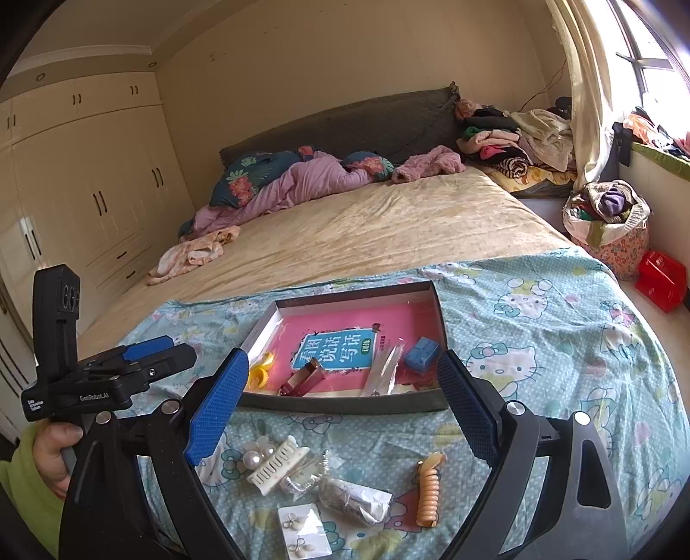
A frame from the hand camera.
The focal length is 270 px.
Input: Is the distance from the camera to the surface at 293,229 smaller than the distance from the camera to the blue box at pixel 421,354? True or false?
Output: False.
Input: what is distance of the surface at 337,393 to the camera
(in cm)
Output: 31.3 centimeters or so.
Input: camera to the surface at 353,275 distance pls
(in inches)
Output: Roughly 23.4 inches.
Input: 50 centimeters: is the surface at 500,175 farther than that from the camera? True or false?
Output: True.
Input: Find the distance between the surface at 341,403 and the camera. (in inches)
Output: Roughly 10.7 inches.
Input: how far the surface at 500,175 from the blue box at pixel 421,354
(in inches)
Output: My estimate is 57.1 inches.
